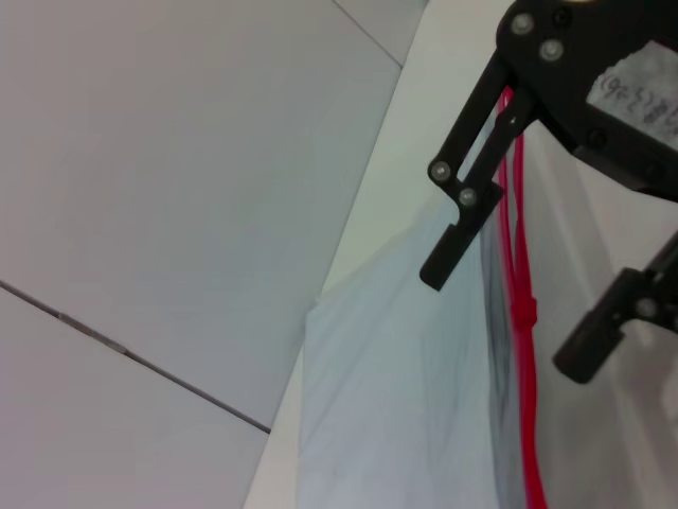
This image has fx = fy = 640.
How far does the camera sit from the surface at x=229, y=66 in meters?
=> ~0.501m
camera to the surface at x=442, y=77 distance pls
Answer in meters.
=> ~0.620m
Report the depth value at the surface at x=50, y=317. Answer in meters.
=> ~0.367m
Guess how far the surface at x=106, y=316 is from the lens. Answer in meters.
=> ~0.391m
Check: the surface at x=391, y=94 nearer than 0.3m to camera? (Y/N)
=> N
